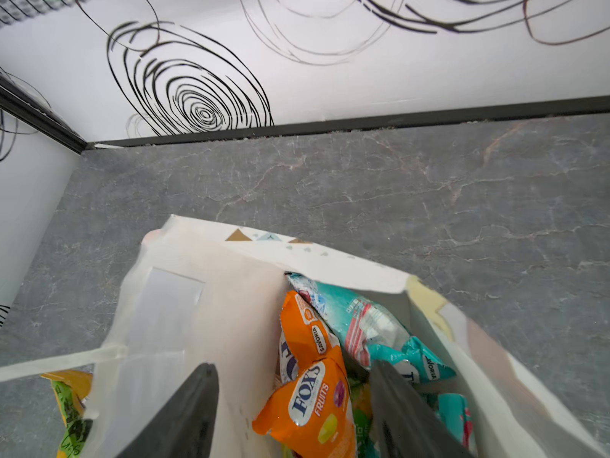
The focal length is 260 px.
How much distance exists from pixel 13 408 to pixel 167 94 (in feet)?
1.976

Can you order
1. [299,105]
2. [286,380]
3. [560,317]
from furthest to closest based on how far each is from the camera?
[299,105] > [560,317] > [286,380]

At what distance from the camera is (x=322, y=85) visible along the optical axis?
41.5cm

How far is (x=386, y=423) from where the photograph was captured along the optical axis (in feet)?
0.273

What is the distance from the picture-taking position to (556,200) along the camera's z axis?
31.7 centimetres

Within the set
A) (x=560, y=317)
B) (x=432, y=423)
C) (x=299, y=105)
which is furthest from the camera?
(x=299, y=105)

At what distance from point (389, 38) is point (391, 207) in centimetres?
20.4

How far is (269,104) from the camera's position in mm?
468

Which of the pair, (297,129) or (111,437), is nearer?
(111,437)

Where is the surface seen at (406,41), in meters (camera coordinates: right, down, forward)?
(0.130, -0.226, 0.337)

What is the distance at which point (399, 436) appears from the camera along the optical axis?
0.074 meters

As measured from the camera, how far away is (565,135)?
337 millimetres

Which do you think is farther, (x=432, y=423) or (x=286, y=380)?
(x=286, y=380)

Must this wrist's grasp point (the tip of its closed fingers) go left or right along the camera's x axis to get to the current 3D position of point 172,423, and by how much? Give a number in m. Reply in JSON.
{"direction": "left", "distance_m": 0.030}

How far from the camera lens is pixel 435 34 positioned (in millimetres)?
324

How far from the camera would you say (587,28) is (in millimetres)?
295

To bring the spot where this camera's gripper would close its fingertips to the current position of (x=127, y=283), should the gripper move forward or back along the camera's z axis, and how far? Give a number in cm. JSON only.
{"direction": "forward", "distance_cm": 2.6}

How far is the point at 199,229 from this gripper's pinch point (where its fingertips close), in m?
0.077

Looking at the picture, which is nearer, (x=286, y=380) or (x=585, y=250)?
(x=286, y=380)

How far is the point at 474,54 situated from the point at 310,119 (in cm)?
25.2

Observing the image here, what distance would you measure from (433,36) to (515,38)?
9.1cm

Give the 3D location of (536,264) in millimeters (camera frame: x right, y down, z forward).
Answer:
(260, 37, 301)

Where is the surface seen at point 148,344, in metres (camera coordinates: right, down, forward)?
(-0.080, 0.055, 0.127)

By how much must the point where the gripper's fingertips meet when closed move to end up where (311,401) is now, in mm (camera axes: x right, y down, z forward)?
(8, 59, 79)

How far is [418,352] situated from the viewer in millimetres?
206

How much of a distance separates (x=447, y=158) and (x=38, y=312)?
2.596 ft
